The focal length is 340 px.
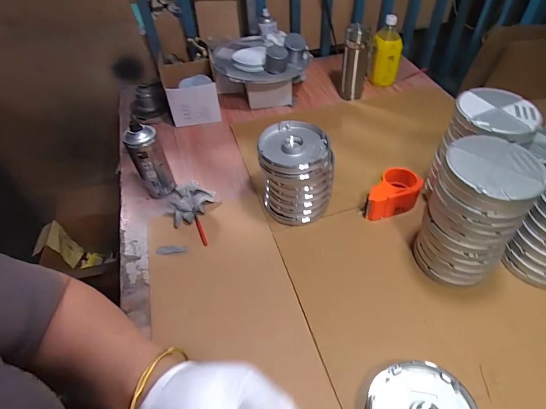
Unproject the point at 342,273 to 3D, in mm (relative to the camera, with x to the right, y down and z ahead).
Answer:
(137, 133, 644)

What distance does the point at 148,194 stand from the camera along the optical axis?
2.560ft

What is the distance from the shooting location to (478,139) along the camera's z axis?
495mm

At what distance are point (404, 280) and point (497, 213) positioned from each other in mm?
220

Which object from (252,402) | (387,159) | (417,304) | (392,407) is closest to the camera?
(252,402)

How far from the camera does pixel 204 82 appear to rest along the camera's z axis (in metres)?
0.916

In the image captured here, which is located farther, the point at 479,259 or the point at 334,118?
the point at 334,118

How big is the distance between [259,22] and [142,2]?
315 millimetres

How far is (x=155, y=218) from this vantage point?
73.1cm

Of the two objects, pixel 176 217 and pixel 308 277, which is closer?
pixel 308 277

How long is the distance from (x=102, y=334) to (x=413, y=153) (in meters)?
0.746

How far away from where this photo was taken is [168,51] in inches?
41.07

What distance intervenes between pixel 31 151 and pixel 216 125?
694 mm

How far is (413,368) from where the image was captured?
45.4 centimetres

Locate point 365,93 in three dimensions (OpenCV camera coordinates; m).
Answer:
(0.298, -0.353, 1.054)

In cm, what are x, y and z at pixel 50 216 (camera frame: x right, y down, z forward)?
(-75.4, 4.1, 123.9)

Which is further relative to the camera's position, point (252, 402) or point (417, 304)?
point (417, 304)

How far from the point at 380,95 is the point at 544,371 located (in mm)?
840

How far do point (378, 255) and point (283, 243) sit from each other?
0.622 feet

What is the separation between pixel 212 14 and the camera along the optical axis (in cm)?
106.5

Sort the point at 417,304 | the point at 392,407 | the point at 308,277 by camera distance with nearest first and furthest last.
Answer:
the point at 392,407 → the point at 417,304 → the point at 308,277

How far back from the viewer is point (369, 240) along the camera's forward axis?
669mm

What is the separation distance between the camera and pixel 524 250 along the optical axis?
541 millimetres
